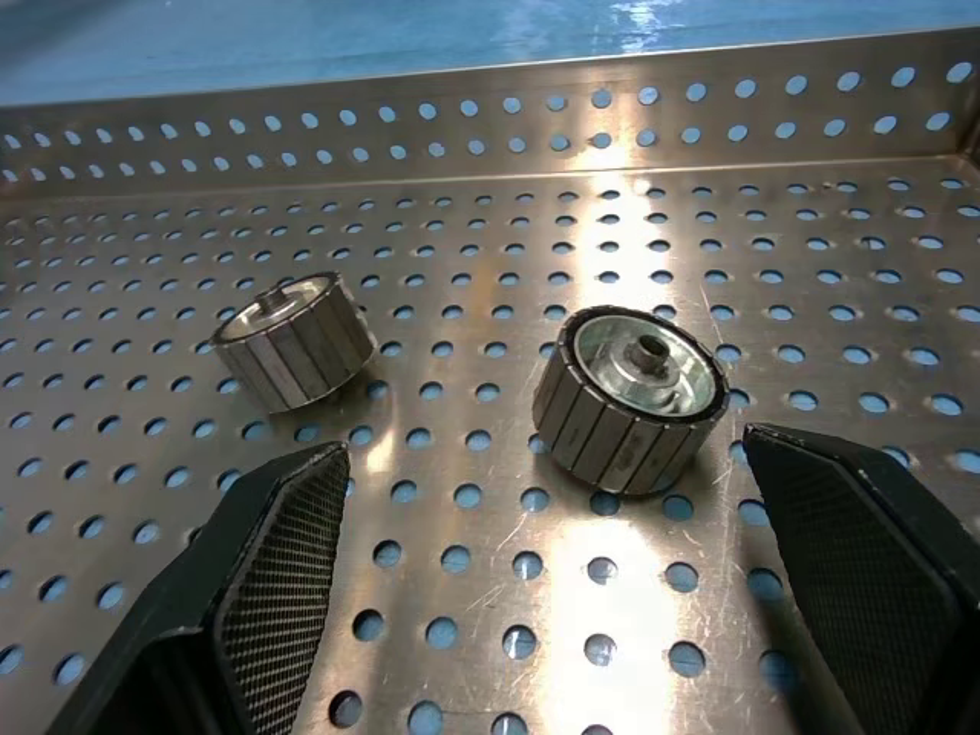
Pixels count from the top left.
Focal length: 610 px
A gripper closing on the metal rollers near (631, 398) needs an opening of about 3.5 centimeters.
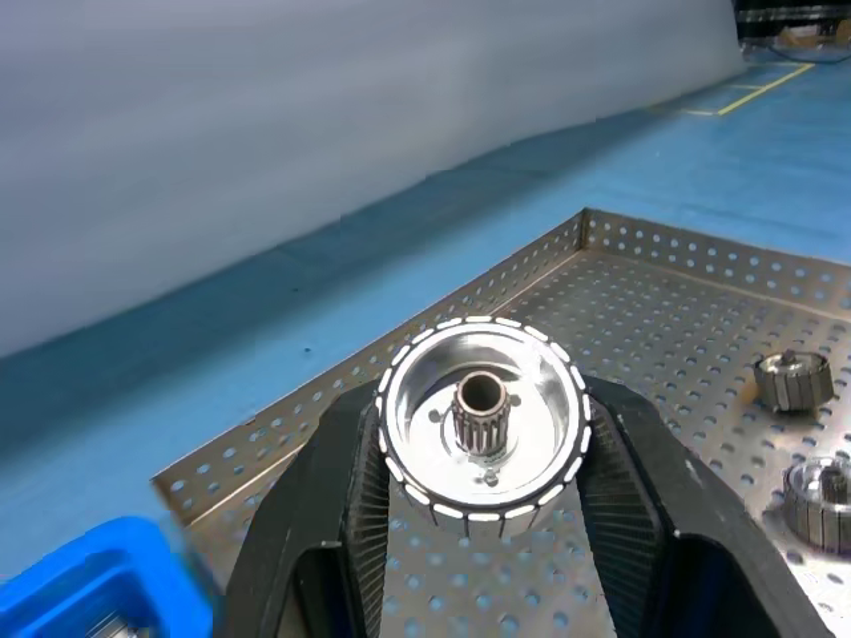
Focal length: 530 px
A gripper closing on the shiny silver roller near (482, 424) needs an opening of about 3.3 centimeters.
